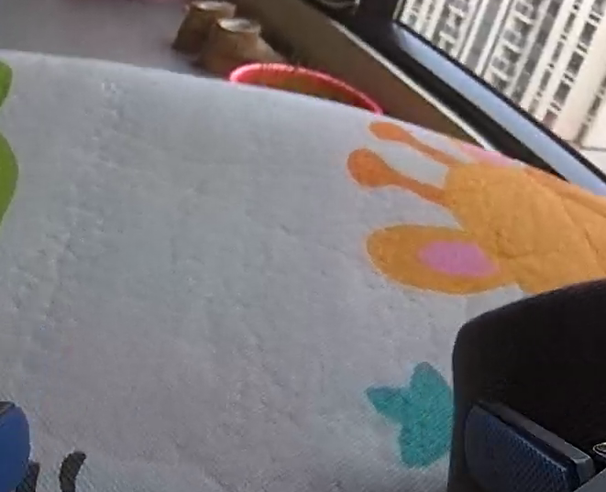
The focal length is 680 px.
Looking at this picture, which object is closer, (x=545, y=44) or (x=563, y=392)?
(x=563, y=392)

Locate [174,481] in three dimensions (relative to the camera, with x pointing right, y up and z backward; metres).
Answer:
(-0.031, -0.058, -0.160)

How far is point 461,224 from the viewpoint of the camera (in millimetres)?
303

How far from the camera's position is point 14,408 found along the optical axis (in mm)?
119

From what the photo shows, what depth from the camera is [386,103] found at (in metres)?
1.497

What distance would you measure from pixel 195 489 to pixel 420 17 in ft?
5.247

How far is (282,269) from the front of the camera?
23.9 cm

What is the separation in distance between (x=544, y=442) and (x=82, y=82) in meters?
0.260

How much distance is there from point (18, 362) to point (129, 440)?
38 millimetres

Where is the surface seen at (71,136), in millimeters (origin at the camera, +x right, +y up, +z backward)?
(-92, 44, -263)

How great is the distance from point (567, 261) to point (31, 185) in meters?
0.235

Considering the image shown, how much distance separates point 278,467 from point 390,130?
0.718ft

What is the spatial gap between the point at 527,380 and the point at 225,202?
0.512 ft

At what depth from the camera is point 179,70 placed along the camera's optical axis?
65.24 inches

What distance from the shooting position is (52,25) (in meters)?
1.706

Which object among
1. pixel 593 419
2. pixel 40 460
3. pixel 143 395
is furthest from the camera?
pixel 143 395

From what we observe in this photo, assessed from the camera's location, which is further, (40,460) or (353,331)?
(353,331)

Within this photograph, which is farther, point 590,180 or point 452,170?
point 590,180

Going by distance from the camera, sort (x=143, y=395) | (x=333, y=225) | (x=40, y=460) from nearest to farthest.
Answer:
(x=40, y=460) < (x=143, y=395) < (x=333, y=225)

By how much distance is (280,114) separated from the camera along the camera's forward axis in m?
0.330

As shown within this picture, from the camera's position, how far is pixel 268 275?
9.22 inches

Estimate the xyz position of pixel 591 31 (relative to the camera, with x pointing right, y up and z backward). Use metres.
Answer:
(0.588, 0.427, -1.255)

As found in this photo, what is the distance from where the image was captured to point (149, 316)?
7.96 inches
